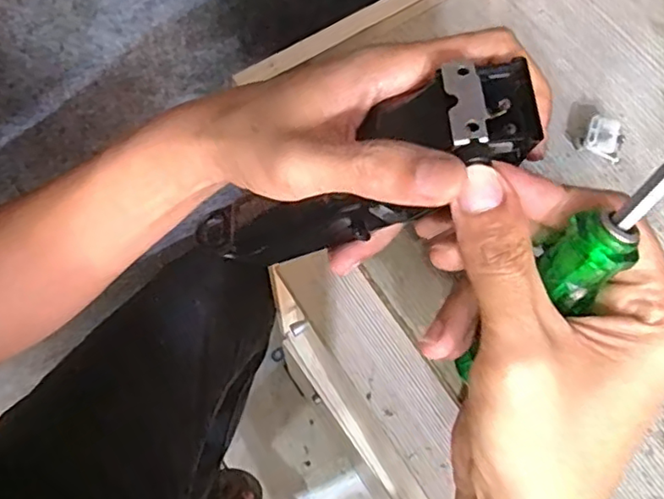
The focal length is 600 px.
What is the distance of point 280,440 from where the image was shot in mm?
1129

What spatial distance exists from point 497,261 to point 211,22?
0.354 m

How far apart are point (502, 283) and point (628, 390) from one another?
5.3 centimetres

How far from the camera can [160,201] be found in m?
0.309

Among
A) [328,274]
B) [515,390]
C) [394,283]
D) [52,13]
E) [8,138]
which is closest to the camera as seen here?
[515,390]

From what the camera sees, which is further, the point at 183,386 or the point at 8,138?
the point at 183,386

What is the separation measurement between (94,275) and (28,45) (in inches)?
6.74

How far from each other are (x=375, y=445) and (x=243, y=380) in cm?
19.5

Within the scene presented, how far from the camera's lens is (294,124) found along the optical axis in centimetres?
24.1

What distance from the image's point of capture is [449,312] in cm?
23.9

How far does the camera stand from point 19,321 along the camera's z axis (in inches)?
13.95

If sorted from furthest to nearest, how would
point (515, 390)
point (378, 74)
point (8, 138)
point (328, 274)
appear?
point (328, 274) > point (8, 138) > point (378, 74) > point (515, 390)

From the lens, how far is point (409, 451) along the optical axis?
534mm

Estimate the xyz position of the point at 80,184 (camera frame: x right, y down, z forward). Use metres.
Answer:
(-0.131, -0.034, 0.305)

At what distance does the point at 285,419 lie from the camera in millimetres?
1139

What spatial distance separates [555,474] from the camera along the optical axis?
0.671 feet

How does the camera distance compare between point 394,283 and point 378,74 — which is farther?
point 394,283

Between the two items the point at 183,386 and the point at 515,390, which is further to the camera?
the point at 183,386

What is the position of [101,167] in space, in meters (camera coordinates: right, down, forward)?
(-0.117, -0.042, 0.300)

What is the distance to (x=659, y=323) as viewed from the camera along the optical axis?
0.203 meters

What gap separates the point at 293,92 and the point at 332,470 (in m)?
0.972

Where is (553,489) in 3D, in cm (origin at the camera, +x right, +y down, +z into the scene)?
(7.4, 8.0, 20.6)

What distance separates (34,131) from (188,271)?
27.3 cm
